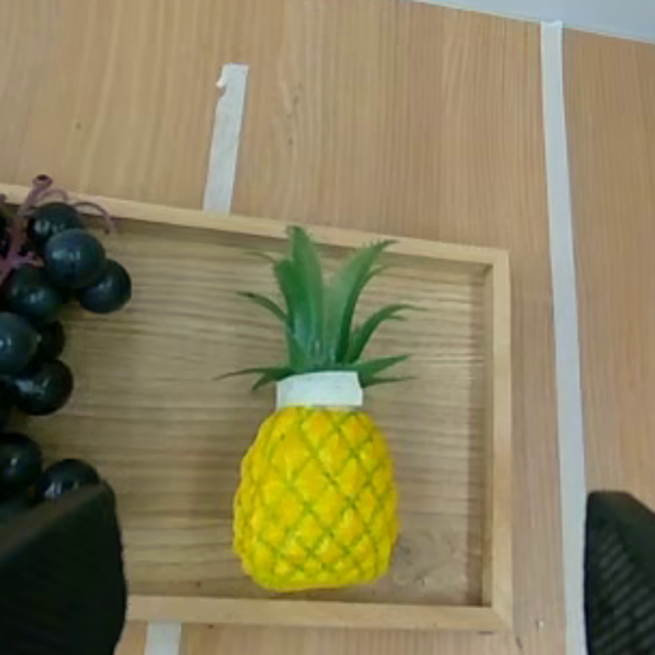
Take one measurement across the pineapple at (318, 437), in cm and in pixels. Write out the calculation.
True size ≈ 10.8 cm
Edge pixels: (310, 586), (327, 285)
Apparent size = √((327 − 310)² + (586 − 285)²) = 301 px
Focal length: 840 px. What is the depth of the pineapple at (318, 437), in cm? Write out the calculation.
Depth = focal length × true size ÷ apparent size = 840 × 10.8 ÷ 301 = 30.1 cm
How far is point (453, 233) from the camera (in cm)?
40.0
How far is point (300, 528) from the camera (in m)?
0.27
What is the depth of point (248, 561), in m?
0.28
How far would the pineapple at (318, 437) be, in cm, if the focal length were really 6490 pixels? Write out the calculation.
Depth = focal length × true size ÷ apparent size = 6490 × 10.8 ÷ 301 = 232.9 cm
